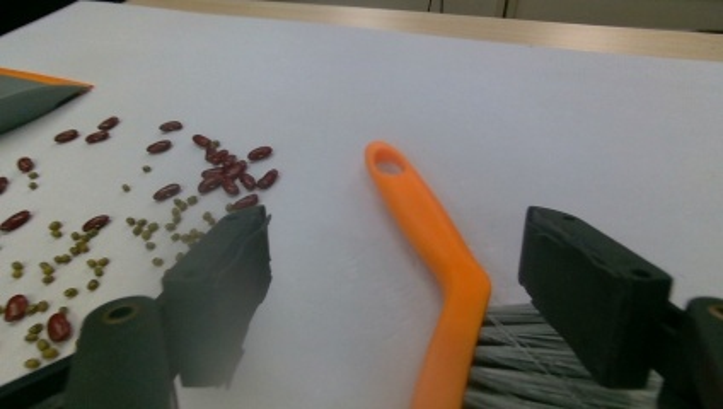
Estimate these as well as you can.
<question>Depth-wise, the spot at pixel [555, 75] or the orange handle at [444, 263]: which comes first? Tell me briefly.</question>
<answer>Going with the orange handle at [444, 263].</answer>
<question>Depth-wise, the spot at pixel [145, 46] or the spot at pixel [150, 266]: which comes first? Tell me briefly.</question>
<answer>Going with the spot at pixel [150, 266].</answer>
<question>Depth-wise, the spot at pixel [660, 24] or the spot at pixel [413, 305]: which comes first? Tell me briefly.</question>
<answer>Going with the spot at pixel [413, 305].</answer>
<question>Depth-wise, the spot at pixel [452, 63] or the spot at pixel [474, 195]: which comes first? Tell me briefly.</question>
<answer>Going with the spot at pixel [474, 195].</answer>
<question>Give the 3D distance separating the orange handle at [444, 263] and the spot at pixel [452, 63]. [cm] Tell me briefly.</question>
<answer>roughly 19.9 cm</answer>
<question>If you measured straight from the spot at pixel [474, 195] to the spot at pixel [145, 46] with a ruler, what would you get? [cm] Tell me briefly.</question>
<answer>Estimated: 37.8 cm.</answer>
